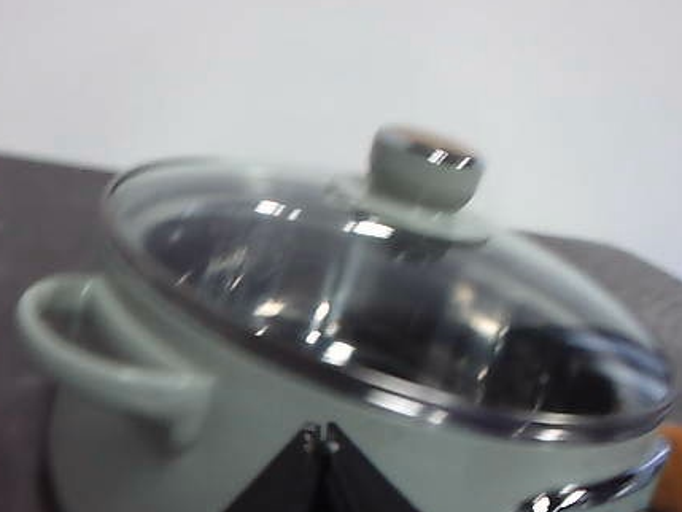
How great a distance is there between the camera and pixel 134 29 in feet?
2.447

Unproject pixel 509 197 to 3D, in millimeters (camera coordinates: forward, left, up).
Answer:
(1075, -247, 84)

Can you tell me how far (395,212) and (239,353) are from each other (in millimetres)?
101

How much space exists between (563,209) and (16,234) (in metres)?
0.831

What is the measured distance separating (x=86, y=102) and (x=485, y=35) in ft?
1.610

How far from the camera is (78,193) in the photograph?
667 millimetres

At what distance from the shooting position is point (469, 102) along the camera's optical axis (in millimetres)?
966

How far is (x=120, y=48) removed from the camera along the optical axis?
2.453 ft

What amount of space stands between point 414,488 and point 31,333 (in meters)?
0.120

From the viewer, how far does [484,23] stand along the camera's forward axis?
92.3 centimetres

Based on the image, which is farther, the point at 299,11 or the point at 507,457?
the point at 299,11

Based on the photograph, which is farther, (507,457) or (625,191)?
(625,191)

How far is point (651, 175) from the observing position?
1.170 m

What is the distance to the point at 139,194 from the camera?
0.959 feet

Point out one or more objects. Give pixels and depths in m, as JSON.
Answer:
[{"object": "steamer", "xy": [325, 395], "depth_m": 0.203}]

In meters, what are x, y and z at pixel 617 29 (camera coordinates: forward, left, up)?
(1.014, -0.373, 0.305)

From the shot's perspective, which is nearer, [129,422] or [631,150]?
[129,422]

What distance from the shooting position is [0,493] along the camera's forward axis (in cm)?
30.0
